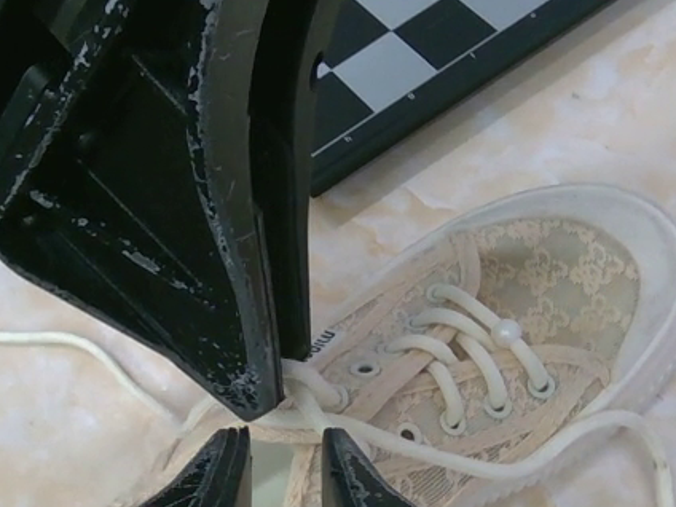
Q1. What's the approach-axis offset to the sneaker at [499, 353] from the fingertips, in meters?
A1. ~0.063 meters.

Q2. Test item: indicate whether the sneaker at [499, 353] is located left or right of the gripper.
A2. Right.

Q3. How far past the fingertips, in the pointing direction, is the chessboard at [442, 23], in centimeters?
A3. ~24.9 centimeters.

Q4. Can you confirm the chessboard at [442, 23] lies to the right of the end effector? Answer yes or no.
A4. Yes.

